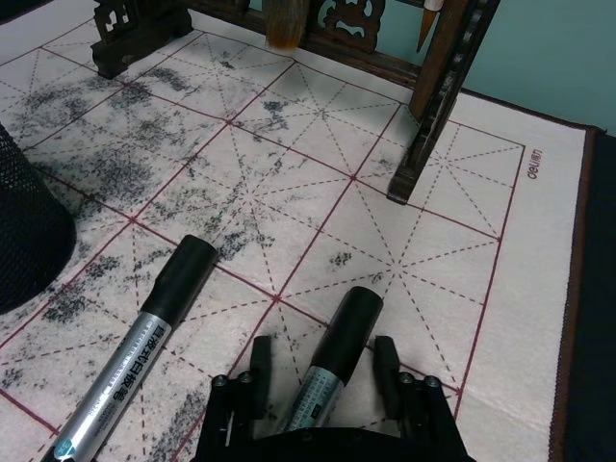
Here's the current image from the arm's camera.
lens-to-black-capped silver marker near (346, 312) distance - 18.5 centimetres
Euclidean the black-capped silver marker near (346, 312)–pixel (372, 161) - 12.4 centimetres
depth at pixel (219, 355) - 18.3 centimetres
